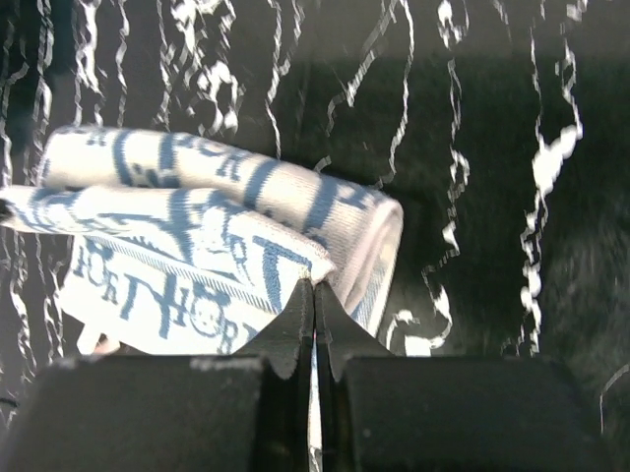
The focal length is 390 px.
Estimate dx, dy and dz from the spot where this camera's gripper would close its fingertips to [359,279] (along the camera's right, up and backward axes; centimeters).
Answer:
(1.9, 0.2, -1.6)

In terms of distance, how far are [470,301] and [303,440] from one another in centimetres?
14.1

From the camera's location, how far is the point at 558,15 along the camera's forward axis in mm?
160

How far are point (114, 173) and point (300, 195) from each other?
0.134 metres

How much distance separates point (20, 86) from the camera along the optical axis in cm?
33.3

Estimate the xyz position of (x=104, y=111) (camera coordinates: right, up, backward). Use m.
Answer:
(-0.161, 0.097, -0.287)

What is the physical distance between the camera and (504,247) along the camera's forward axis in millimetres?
175

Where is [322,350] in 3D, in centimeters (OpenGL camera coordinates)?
(0.1, -2.4, -8.5)

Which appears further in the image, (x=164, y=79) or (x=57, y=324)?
(x=57, y=324)

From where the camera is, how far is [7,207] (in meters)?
0.233

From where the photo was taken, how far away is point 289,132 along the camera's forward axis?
0.219 m

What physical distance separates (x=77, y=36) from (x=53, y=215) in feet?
0.555

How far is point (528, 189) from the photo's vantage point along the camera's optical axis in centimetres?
16.9

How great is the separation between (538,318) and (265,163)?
0.479ft

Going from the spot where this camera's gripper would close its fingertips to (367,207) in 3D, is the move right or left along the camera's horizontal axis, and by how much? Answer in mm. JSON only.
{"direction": "right", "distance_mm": 22}

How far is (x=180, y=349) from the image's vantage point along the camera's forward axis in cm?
25.5

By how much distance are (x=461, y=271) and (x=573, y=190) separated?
58mm

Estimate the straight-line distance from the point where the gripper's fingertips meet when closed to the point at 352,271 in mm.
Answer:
19

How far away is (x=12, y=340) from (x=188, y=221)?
0.313m

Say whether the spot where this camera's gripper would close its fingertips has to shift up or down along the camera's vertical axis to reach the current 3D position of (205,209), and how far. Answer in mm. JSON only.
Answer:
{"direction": "up", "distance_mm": 33}

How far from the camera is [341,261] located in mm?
158

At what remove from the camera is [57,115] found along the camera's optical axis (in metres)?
0.312

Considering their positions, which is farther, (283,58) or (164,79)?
(164,79)

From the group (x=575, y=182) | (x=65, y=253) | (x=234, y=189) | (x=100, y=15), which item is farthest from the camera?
(x=65, y=253)

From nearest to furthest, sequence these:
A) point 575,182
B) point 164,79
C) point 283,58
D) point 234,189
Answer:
1. point 575,182
2. point 234,189
3. point 283,58
4. point 164,79

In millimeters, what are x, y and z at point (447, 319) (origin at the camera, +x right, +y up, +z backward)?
(63, -39, -188)

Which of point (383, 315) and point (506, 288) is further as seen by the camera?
point (383, 315)
